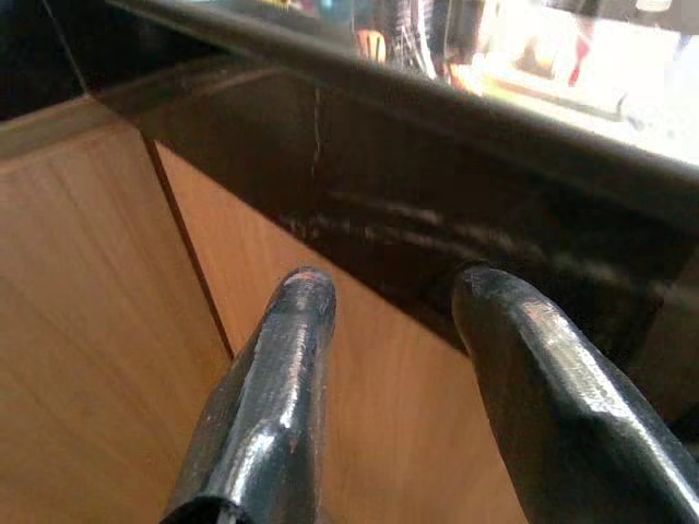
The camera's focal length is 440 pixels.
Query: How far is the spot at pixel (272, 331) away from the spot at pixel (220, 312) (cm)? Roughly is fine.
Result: 52 cm
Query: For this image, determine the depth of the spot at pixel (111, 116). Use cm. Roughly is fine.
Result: 39 cm
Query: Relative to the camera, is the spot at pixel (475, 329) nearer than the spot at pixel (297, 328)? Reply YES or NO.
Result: NO
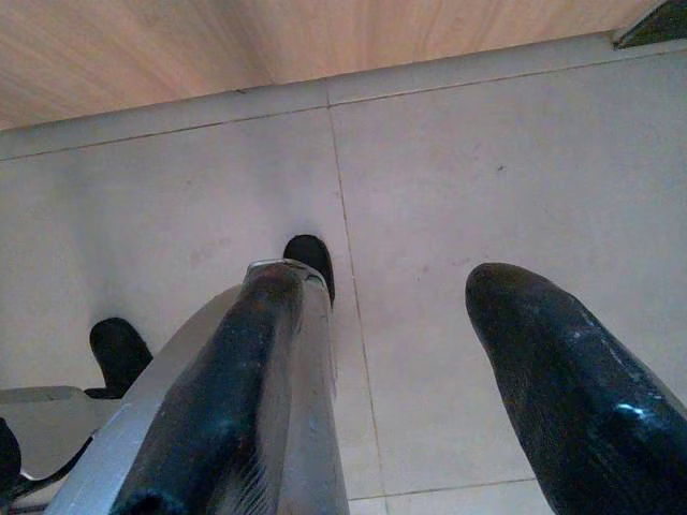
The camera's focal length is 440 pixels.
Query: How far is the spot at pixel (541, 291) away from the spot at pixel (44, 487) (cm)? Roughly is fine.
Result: 42 cm
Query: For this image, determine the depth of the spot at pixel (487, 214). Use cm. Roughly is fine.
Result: 61 cm
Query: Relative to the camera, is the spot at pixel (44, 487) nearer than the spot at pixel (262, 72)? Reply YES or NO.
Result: YES
